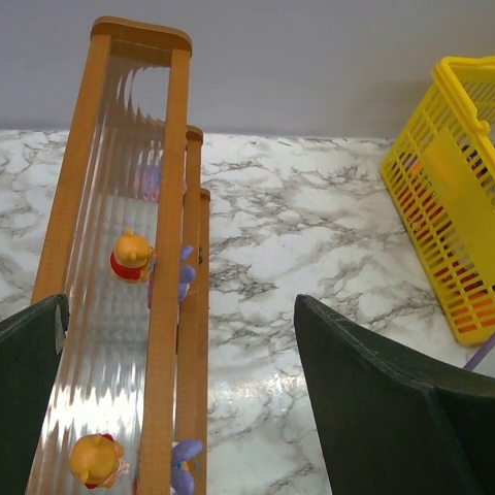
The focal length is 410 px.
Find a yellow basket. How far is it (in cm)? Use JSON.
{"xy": [458, 198], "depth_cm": 63.4}
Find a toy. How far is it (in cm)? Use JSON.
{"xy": [133, 255], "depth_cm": 26.9}
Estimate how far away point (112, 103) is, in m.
0.39
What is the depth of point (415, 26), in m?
0.64
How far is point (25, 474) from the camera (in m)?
0.11
